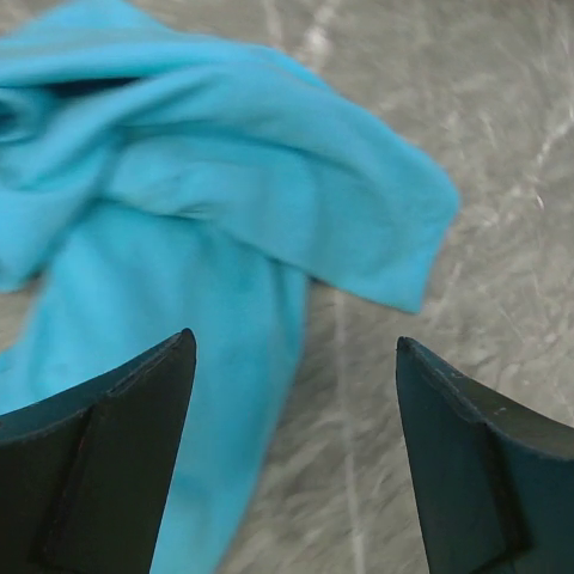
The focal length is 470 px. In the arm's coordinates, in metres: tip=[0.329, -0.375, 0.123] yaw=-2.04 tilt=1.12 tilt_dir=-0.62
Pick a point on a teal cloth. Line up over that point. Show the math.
Teal cloth: at (179, 176)
Spot straight below the gripper: (247, 362)
Offset right in the picture ~ -0.039 m
Offset up in the picture ~ 0.083 m
Picture right, in the arm's axes = (cos(yaw), sin(yaw)) = (cos(-2.04), sin(-2.04)) = (-0.452, -0.892)
Picture up, in the arm's axes = (-sin(yaw), cos(yaw)) = (0.892, -0.452)
Move = offset right * picture right + offset up * picture up = -0.039 * (-0.452, -0.892) + 0.083 * (0.892, -0.452) = (0.092, -0.003) m
Goal = tip + move = (0.329, -0.375) + (0.092, -0.003) = (0.421, -0.378) m
Length of the move = sqrt(0.092**2 + (-0.003)**2) = 0.092 m
Lined up before moving (within 0.02 m)? 0.092 >= 0.02, so no
